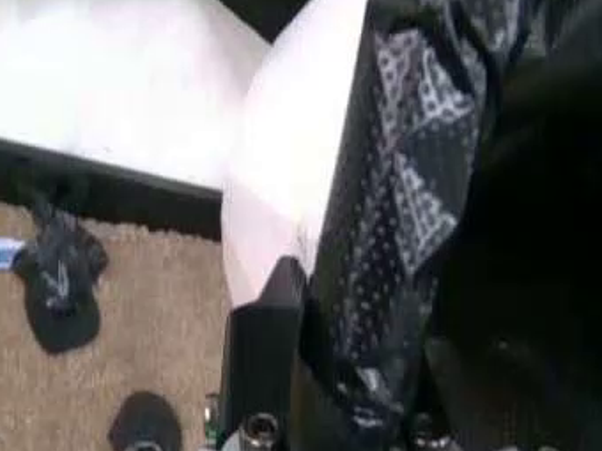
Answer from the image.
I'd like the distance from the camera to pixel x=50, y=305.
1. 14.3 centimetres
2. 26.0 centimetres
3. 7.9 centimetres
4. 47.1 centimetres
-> 4
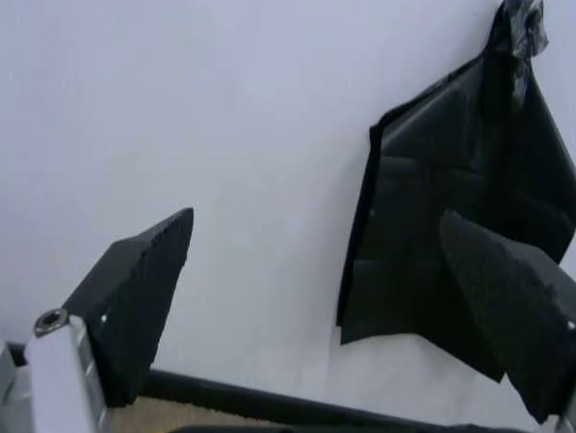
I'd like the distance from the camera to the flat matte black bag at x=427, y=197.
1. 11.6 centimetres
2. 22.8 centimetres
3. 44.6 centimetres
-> 3
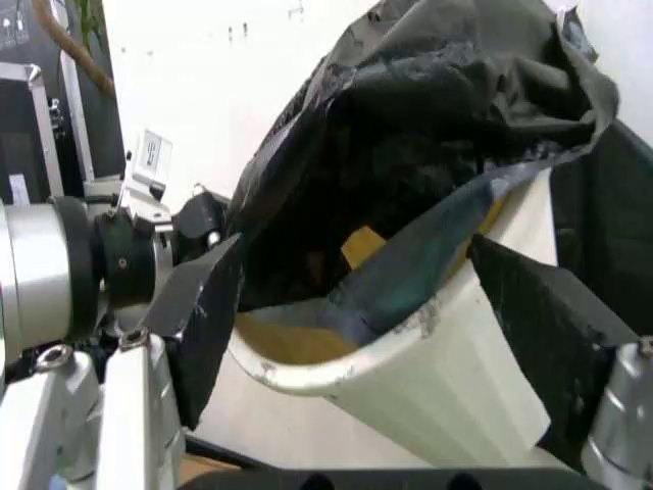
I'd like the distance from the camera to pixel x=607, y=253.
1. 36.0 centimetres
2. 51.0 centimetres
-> 1
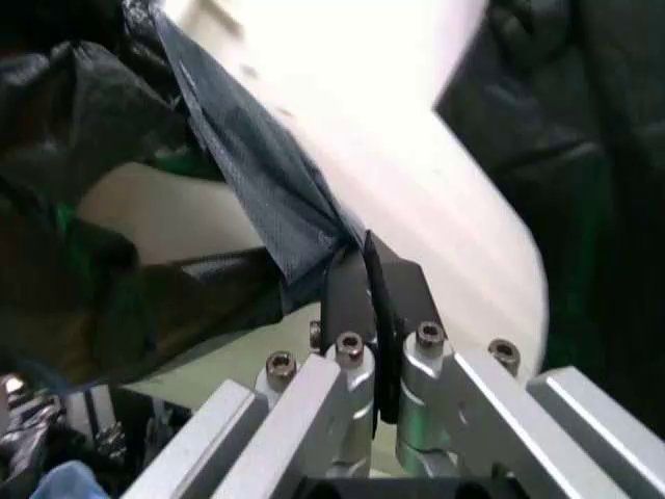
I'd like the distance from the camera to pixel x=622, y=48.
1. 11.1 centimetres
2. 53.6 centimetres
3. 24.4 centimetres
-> 3
